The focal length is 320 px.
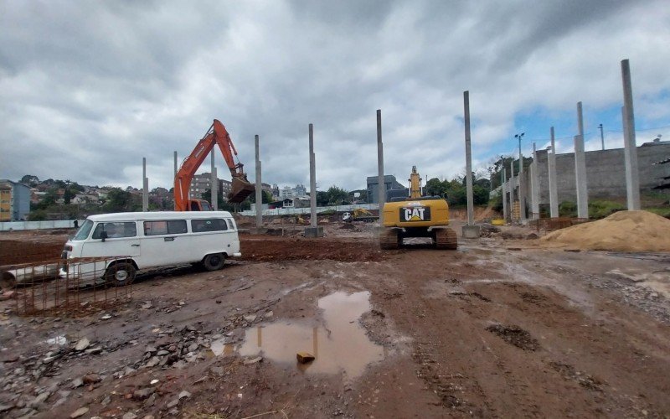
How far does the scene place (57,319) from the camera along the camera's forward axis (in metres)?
5.42

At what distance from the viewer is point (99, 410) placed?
2.89 meters

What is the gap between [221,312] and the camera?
5.63 metres

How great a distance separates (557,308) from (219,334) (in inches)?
210

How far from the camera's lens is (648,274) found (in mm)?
6961

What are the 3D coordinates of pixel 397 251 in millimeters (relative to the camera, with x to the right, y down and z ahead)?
(2424, 1643, 12273)

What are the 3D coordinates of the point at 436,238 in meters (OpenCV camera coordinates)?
(3.96, 1.12, 12.30)

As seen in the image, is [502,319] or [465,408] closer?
[465,408]

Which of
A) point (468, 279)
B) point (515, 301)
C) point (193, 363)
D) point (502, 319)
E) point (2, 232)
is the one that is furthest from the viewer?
point (2, 232)

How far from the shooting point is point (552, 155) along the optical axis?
2572 cm

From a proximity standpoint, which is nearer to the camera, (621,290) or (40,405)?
(40,405)

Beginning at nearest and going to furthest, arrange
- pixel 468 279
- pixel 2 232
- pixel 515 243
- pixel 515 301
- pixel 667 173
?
1. pixel 515 301
2. pixel 468 279
3. pixel 515 243
4. pixel 667 173
5. pixel 2 232

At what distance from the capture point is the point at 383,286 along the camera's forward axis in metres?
6.96

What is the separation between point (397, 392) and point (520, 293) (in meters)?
4.22

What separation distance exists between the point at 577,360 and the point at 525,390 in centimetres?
102

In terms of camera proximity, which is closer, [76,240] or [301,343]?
[301,343]

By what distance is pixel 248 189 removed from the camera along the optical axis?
18266 millimetres

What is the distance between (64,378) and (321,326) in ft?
10.1

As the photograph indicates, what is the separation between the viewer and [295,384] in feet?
10.5

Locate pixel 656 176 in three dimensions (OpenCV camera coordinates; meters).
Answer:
(30.02, -3.09, 29.53)

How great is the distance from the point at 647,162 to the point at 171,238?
40491mm

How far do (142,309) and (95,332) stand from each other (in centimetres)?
105

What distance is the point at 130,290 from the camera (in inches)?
288
